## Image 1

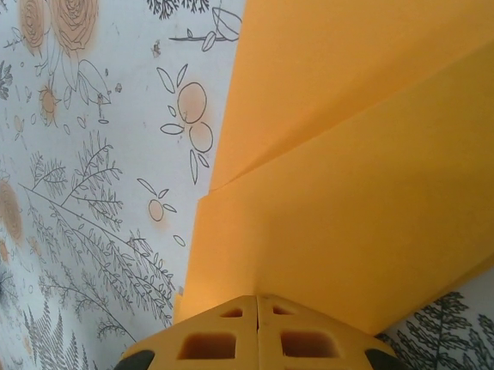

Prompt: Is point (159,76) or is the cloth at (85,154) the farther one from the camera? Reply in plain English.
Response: The cloth at (85,154), by depth.

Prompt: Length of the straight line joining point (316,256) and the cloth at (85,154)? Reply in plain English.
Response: It's about 115 mm.

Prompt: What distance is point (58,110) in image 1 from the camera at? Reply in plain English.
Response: 157 mm or so.

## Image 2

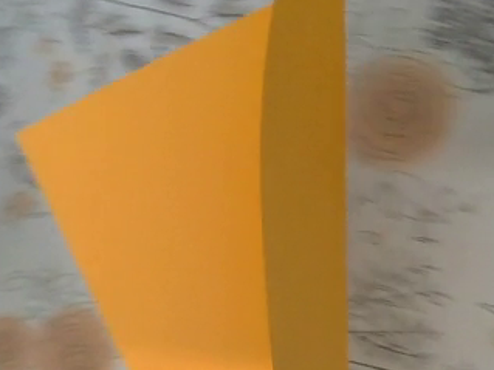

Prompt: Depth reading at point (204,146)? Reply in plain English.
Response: Approximately 124 mm.

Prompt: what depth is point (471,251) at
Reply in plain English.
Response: 202 mm.

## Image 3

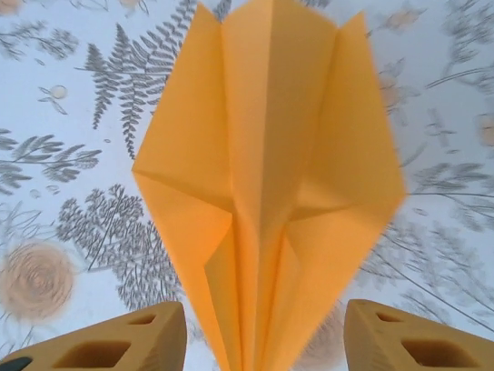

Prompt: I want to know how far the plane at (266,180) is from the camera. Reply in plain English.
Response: About 158 mm from the camera.

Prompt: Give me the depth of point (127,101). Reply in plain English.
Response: I'd estimate 201 mm.

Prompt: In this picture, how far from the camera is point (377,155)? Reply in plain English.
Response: 164 mm or so.

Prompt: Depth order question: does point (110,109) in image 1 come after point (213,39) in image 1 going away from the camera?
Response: yes

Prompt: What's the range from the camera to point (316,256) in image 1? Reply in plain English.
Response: The depth is 76 mm.

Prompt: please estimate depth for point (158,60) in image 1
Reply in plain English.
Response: Estimated at 104 mm.

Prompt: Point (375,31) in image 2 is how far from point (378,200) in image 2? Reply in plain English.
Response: I'd say 63 mm.

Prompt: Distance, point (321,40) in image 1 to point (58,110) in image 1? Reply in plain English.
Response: 134 mm or so.

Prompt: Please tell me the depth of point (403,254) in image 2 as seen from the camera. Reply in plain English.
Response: 212 mm or so.

